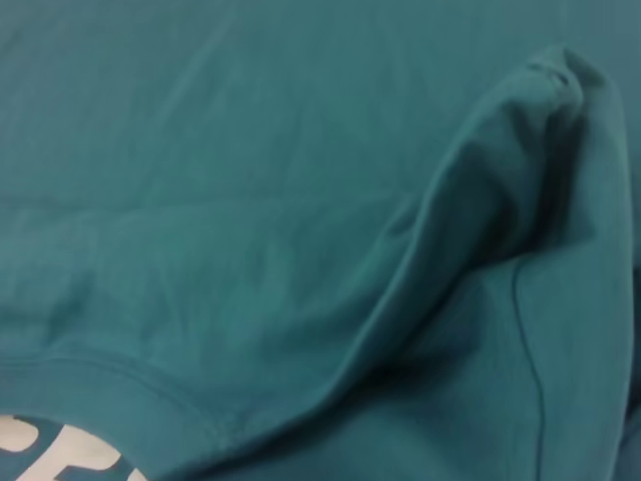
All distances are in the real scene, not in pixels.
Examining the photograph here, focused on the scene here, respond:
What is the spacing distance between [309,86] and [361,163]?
59 millimetres

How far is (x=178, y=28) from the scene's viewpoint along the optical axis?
0.457 meters

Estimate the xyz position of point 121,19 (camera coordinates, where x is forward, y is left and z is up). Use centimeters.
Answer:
(47.8, 11.5, 12.8)

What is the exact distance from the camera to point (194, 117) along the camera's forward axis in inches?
16.27

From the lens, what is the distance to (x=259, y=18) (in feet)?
1.442

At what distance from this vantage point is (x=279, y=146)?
1.271 ft

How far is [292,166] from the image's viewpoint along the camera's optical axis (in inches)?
14.90

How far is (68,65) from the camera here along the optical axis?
0.472 meters

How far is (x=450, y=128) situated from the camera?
36.2cm

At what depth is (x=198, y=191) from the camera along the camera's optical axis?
15.24 inches

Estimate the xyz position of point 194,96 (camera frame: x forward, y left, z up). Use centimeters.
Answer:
(42.2, 6.5, 7.4)

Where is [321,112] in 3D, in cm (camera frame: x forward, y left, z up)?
(39.1, 0.0, 6.1)

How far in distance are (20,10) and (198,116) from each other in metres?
0.182

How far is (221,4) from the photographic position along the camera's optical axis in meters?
0.455
